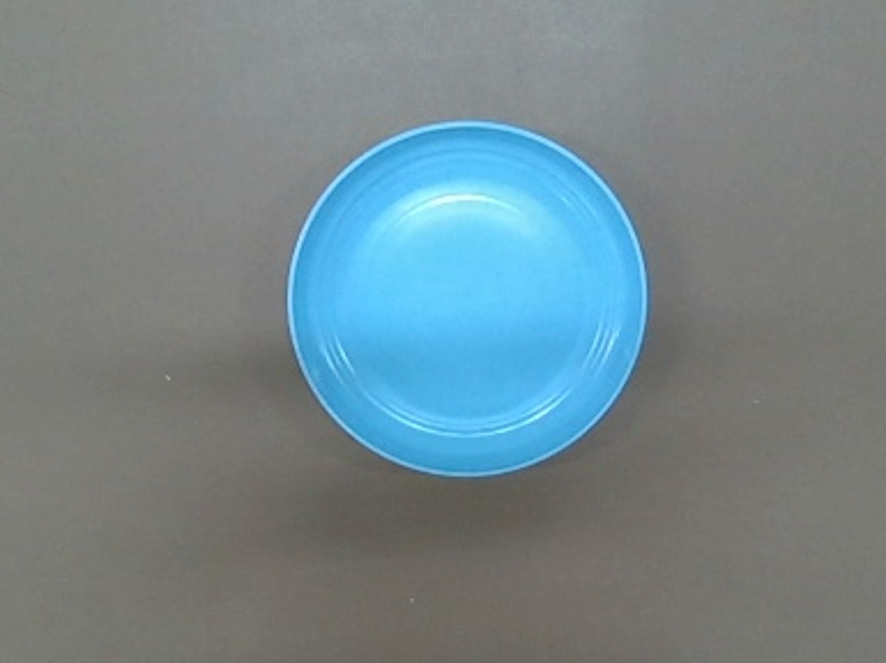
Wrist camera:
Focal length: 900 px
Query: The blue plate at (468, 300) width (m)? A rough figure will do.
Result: 0.20 m
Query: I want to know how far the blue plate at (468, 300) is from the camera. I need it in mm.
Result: 506 mm
